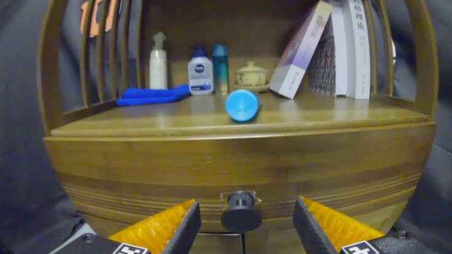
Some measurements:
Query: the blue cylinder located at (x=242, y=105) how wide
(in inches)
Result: Maybe 1.3 inches.
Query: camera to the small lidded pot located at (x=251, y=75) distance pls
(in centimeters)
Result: I'd say 42.5 centimeters.
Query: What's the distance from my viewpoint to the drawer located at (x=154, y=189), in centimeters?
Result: Depth: 18.7 centimeters.
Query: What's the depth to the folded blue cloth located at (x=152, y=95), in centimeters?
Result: Close to 36.1 centimeters.
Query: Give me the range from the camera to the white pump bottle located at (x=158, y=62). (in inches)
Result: It's 17.1 inches away.
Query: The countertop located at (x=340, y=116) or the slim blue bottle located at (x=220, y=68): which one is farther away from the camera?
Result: My answer is the slim blue bottle.
